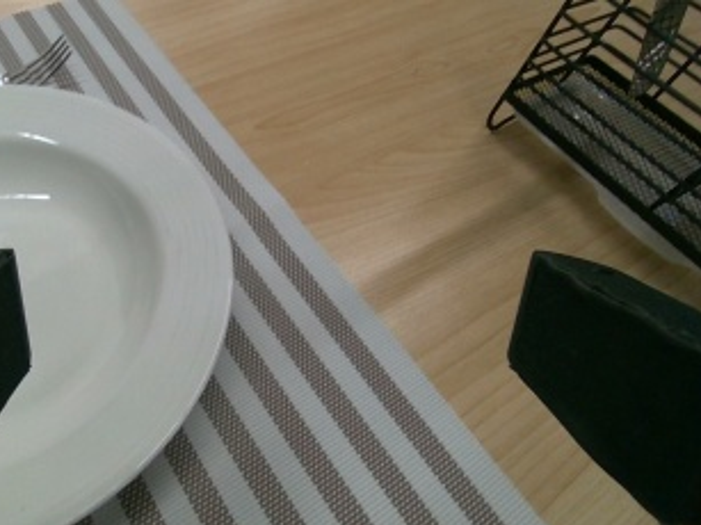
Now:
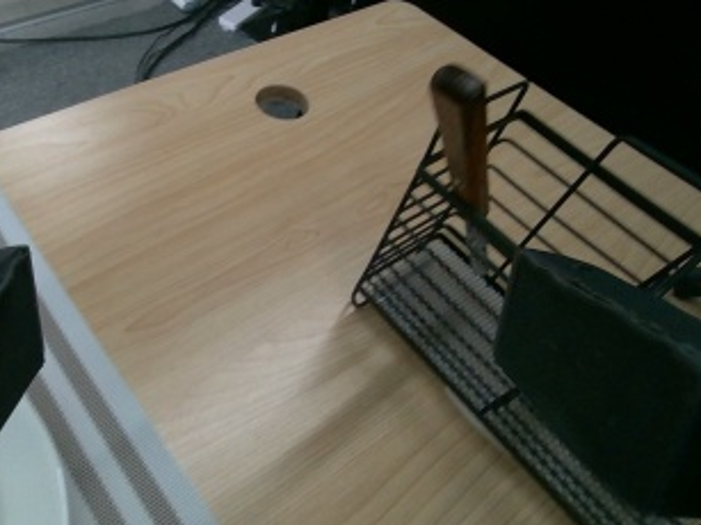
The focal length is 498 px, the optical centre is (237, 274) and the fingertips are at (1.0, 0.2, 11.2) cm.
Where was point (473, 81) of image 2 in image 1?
out of view
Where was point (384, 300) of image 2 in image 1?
[528, 118]
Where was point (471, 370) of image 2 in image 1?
[633, 179]
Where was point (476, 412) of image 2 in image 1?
[641, 211]
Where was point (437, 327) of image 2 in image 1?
[589, 144]
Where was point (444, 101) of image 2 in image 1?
out of view
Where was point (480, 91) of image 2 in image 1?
out of view
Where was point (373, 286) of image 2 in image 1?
[514, 105]
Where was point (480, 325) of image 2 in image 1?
[639, 145]
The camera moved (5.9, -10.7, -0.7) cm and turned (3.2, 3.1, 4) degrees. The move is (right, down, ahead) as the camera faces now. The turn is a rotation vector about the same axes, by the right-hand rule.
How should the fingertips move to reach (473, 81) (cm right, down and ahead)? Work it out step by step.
In image 1: out of view, so can't triangulate
Estimated depth ≈ 14.7 cm
Right of the camera = (x - centre x) * depth / focal length = (473 - 237) * 14.7 / 498 = 7.0 cm
Down from the camera = (y - centre y) * depth / focal length = (81 - 274) * 14.7 / 498 = -5.7 cm
Offset = (right, down, depth) - fingertips = (7.0, -5.7, 14.7) - (1.0, 0.2, 11.2) = (6.0, -5.9, 3.5) cm
Between the fingers? no
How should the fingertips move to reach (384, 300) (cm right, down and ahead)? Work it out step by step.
In image 1: (528, 118)
Lens distortion: small
Corrected for the turn = (528, 118) rotated by (-3.2, -3.1, -4) degrees = (479, 134)
Disparity in y = 134 - 300 = -166 px
Pixels from centre = 134 - 274 = -140 px
Depth = (focal length * move down - pixels from centre * move ahead) / disparity = (498 * (-10.7) - (-140) * (-0.7)) / (-166) = (-5328.6 - 98) / (-166) = -5426.6 / (-166) = 32.7 cm
Right of the camera = (x - centre x) * depth / focal length = (384 - 237) * 32.7 / 498 = 9.7 cm
Down from the camera = (y - centre y) * depth / focal length = (300 - 274) * 32.7 / 498 = 1.7 cm
Offset = (right, down, depth) - fingertips = (9.7, 1.7, 32.7) - (1.0, 0.2, 11.2) = (8.7, 1.5, 21.5) cm
Between the fingers? no
